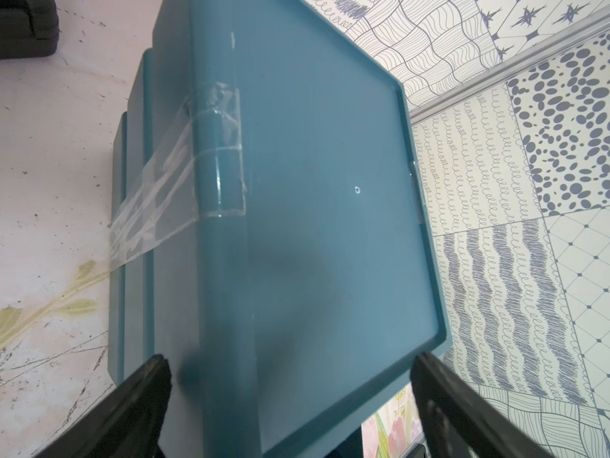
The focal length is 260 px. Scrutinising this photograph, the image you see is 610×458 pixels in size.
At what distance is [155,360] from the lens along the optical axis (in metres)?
0.087

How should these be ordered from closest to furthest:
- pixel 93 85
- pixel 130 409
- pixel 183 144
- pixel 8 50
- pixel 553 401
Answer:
pixel 130 409
pixel 183 144
pixel 8 50
pixel 93 85
pixel 553 401

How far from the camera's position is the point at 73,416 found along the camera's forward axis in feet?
0.672

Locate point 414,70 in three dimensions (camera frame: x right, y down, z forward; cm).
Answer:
(25.5, -35.1, 61.0)

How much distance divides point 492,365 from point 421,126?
623 millimetres

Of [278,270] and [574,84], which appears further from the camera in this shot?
[574,84]

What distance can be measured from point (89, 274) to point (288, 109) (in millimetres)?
235

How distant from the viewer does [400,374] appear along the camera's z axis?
0.149 metres

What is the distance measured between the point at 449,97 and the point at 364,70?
0.676m

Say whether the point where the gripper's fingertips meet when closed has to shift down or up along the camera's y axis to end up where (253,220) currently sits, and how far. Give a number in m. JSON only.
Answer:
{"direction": "up", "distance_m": 0.051}

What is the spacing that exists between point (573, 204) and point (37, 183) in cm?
86.1

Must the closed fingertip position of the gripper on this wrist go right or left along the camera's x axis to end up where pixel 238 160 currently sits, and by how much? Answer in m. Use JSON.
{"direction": "left", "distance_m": 0.020}

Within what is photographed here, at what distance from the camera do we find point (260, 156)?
0.104 m

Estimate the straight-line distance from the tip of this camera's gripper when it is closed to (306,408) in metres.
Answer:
0.016

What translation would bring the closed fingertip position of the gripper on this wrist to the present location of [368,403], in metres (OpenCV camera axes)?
(0.035, 0.028, 0.028)

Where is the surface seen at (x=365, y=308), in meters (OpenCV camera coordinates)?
(0.031, 0.038, 0.136)

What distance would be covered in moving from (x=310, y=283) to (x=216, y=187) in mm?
54

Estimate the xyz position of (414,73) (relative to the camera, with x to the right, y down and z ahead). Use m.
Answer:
(0.262, -0.349, 0.622)

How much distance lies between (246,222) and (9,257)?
0.782 ft

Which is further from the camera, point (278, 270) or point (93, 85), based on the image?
point (93, 85)

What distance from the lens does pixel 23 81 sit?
0.704 ft

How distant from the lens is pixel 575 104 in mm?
561

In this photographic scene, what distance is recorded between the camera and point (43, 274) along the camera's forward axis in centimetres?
20.5

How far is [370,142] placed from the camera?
0.173 m

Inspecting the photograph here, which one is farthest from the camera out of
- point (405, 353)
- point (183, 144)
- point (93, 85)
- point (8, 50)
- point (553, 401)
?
point (553, 401)

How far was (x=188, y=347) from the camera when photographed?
0.087m

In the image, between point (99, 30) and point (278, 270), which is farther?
point (99, 30)
